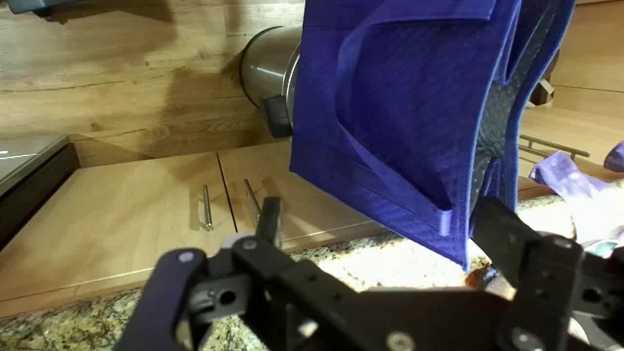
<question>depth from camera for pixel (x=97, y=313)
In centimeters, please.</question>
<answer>It's 43.9 cm away.</answer>
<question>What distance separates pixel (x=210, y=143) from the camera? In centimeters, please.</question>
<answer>Close to 123.9 cm.</answer>
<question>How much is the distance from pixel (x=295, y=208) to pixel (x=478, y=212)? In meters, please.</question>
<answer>Approximately 0.573 m.</answer>
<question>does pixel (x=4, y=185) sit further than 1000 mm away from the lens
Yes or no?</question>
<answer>no</answer>
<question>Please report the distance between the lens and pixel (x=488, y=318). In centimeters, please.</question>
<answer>It's about 8.6 cm away.</answer>
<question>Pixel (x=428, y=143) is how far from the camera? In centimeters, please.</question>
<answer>37.3 cm, roughly.</answer>
